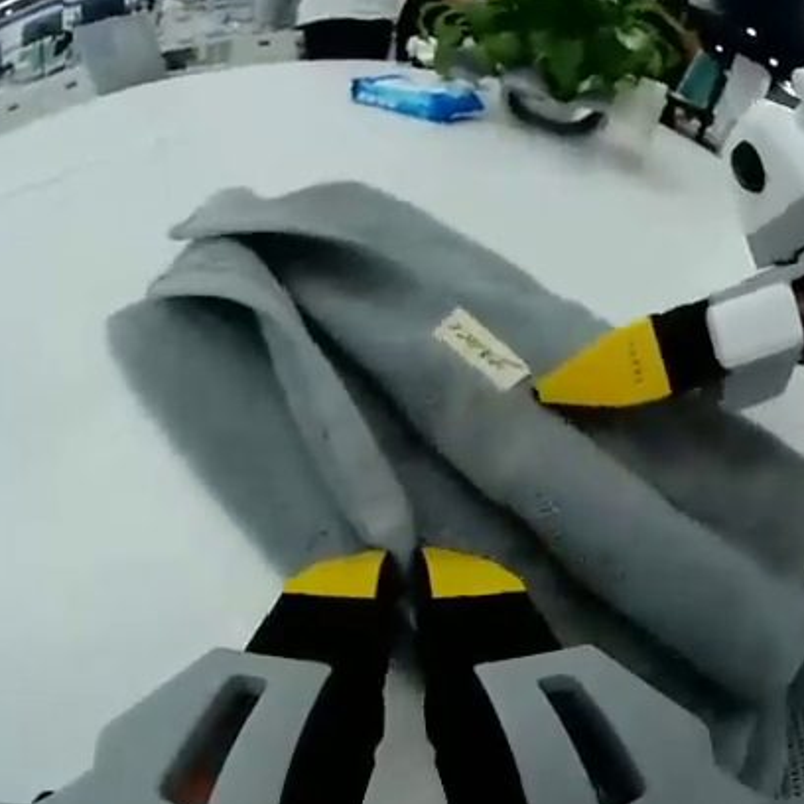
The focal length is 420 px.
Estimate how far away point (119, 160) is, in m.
0.327
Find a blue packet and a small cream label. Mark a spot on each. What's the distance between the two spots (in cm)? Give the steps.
Blue packet: pixel (418, 97), depth ≈ 45.0 cm
Small cream label: pixel (481, 347), depth ≈ 15.8 cm
Gap in the image plane ≈ 34.6 cm
Depth gap = 45.0 - 15.8 = 29.2 cm
Distance = √(gap in the image plane² + depth gap²) = √(34.6² + 29.2²) = 45.3 cm
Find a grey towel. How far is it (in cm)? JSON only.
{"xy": [399, 391], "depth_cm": 15.0}
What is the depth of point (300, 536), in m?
0.121
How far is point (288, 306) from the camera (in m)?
0.150
